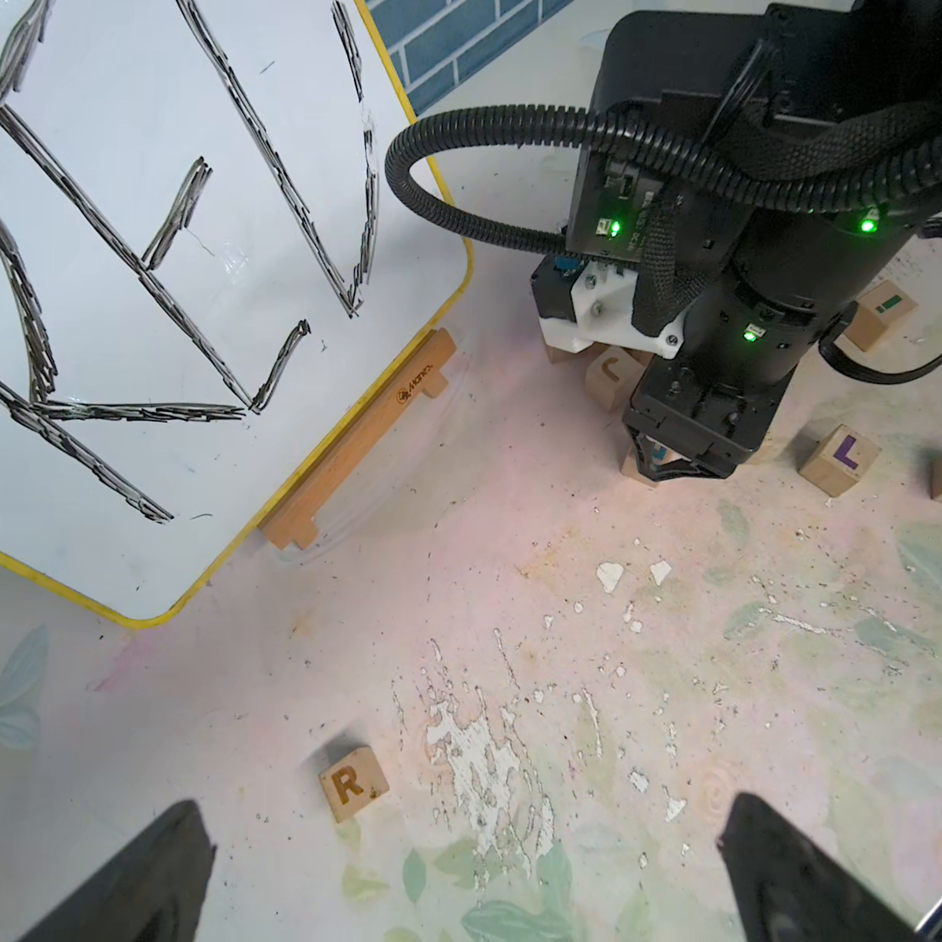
- The gripper must shift which way to line up with the wood block at pixel (352, 779), left or right?
- Left.
- Along the approach direction, how far is the wood block at pixel (352, 779) past the fingertips (meters)?
- About 0.160 metres.
